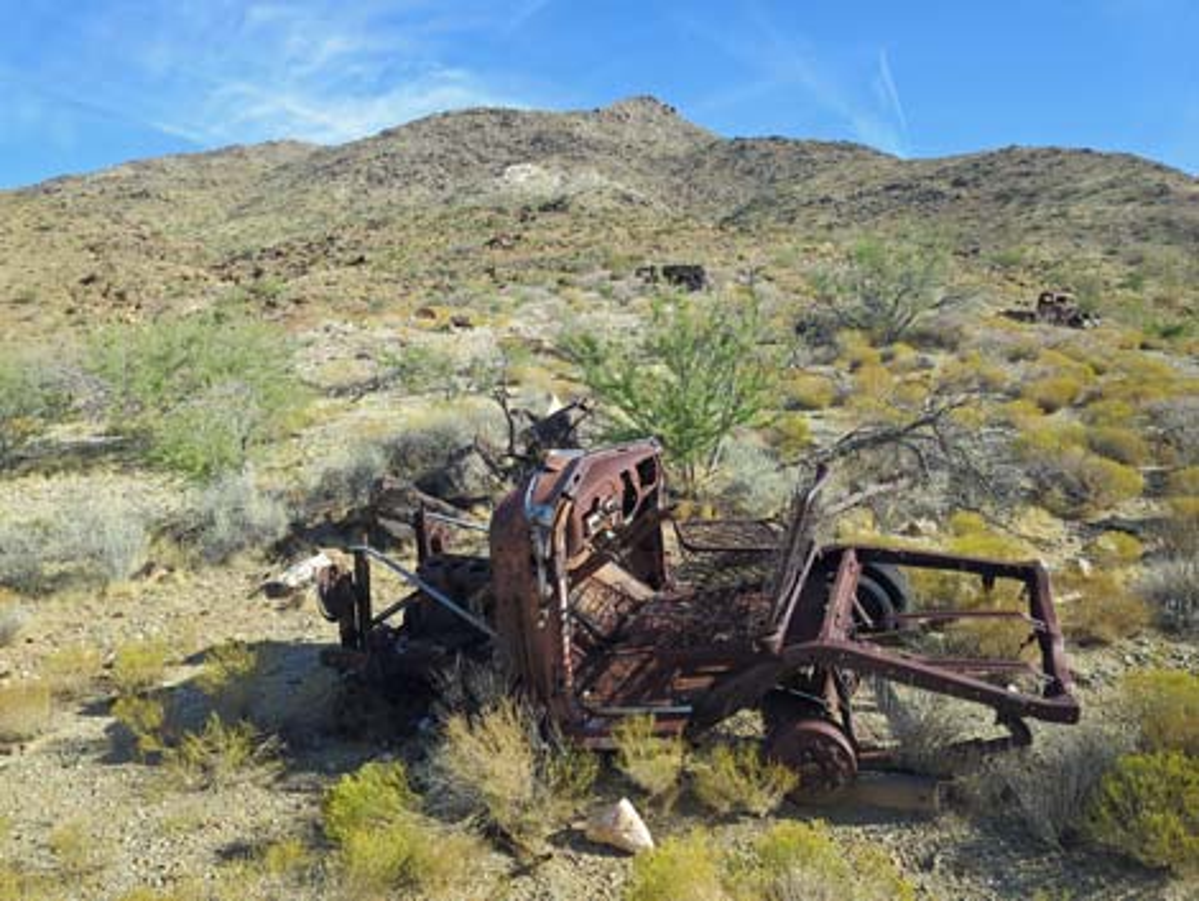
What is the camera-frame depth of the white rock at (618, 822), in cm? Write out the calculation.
Edge pixels: (582, 829), (649, 829)
Actual span across the line of sight: about 34.7 cm
Span in pixels = 649 - 582 = 67 px
Focal length: about 890 px
Distance = focal length * actual span / span in pixels = 890 * 34.7 / 67 = 460.9 cm
